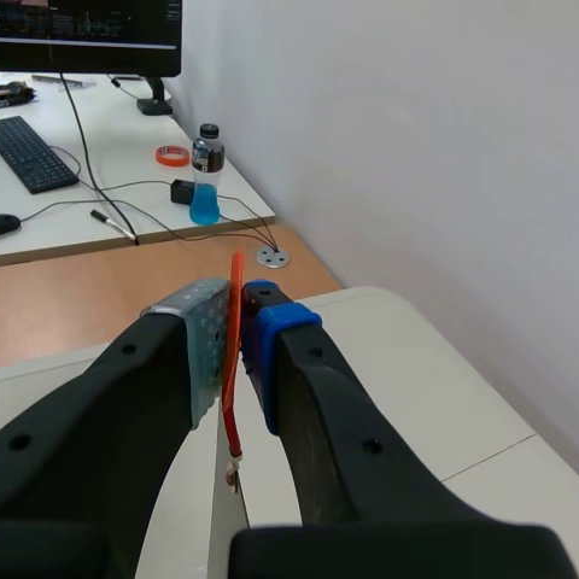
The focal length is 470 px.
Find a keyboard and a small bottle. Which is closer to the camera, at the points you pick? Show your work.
Keyboard: at (22, 147), depth ≈ 117.0 cm
Small bottle: at (206, 147), depth ≈ 95.8 cm
Comparison: 95.8 < 117.0
Closer: small bottle
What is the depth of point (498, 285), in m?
0.669
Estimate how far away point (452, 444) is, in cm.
47.7
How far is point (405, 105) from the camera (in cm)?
74.8
